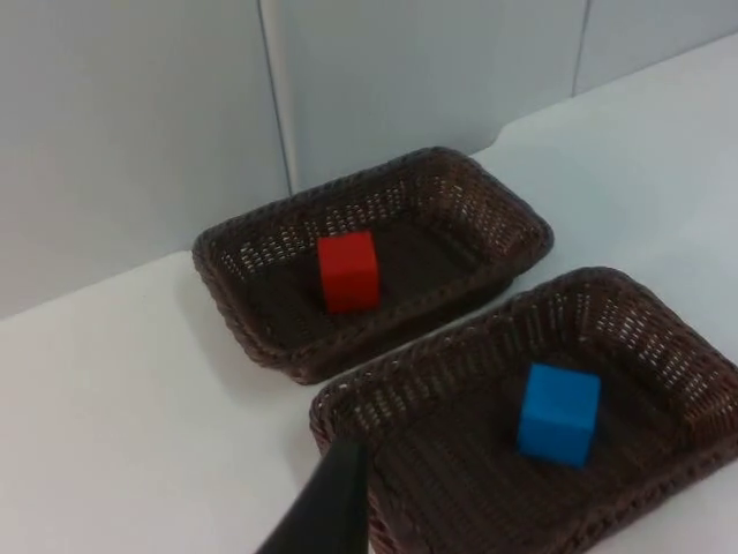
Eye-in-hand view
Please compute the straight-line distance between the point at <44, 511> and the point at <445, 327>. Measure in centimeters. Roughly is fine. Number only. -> 36
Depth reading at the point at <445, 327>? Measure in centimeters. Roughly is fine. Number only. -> 64
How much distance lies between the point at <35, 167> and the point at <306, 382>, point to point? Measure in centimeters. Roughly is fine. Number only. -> 30
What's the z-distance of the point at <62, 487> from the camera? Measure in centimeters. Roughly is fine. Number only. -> 55
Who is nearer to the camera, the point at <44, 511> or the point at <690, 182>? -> point at <44, 511>
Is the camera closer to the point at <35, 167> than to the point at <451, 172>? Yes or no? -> Yes
